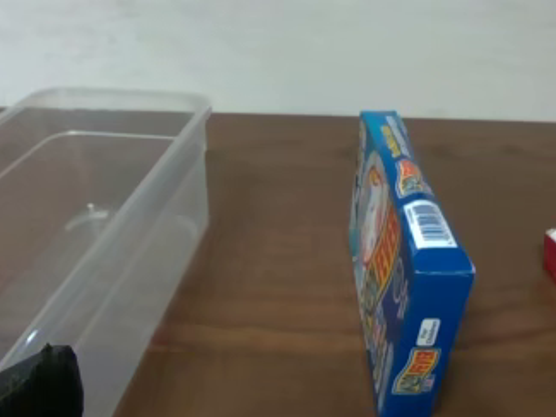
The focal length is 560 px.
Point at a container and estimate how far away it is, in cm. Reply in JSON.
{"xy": [19, 248], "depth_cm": 37.2}
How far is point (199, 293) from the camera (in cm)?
36.5
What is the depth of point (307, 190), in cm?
47.9
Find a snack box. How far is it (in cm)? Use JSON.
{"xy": [411, 262], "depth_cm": 24.2}
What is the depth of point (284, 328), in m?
0.339
